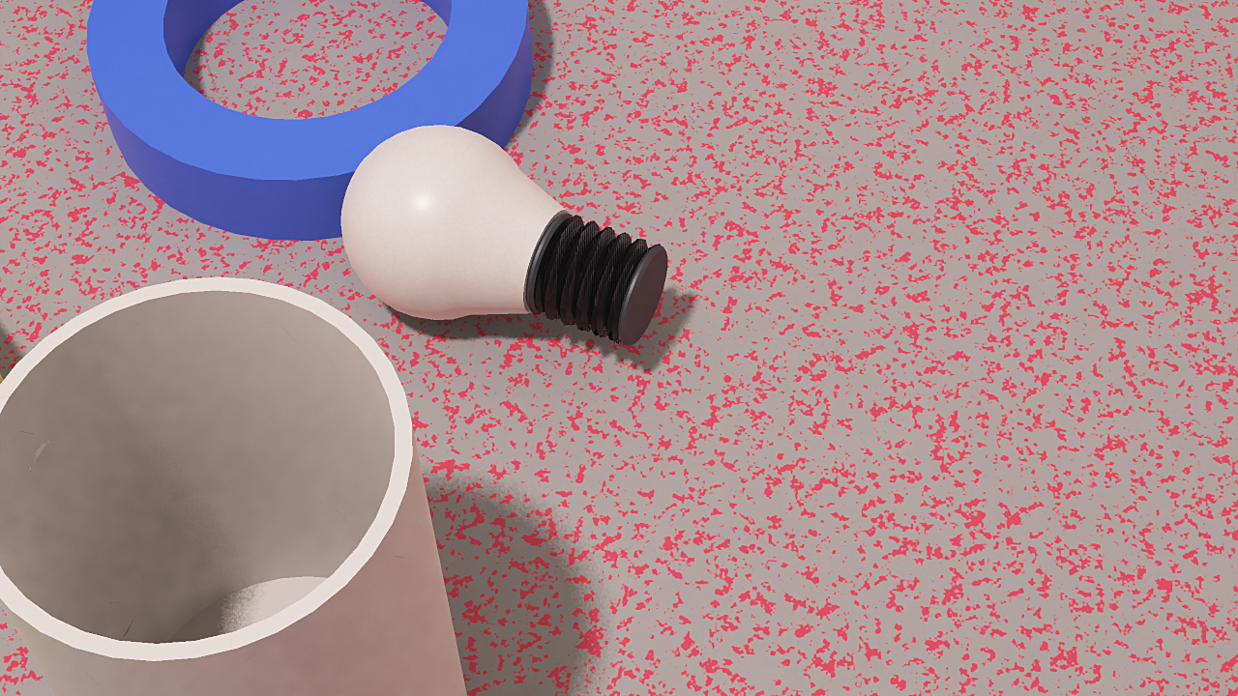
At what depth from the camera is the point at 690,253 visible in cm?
48.7

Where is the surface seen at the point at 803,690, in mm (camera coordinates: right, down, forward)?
(40, 74, 417)

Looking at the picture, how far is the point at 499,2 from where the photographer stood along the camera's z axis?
1.660ft

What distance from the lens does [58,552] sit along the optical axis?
0.363 meters

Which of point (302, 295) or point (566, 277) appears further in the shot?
point (566, 277)

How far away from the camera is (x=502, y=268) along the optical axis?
444mm

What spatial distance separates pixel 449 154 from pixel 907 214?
123mm

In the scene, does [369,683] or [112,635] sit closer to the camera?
[369,683]

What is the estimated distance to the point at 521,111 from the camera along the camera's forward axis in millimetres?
513

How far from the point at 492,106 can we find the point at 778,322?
3.64 inches

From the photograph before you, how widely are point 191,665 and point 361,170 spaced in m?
0.176

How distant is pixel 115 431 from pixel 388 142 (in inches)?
4.66

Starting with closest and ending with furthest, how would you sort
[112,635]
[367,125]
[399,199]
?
[112,635] → [399,199] → [367,125]

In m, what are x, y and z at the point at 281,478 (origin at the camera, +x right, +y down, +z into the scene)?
(-0.070, 0.027, 0.396)

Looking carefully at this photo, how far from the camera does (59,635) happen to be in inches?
11.99

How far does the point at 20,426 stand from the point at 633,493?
155mm

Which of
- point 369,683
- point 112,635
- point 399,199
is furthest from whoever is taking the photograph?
point 399,199

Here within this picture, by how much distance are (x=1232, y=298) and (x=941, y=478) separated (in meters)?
0.092

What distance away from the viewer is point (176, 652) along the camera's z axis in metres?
0.302

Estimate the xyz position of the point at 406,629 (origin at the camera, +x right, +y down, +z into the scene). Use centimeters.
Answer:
(-3.8, 5.0, 34.1)

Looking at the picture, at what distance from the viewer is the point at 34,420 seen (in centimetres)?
34.1

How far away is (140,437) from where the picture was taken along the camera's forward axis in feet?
1.217

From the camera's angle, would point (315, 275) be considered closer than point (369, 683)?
No
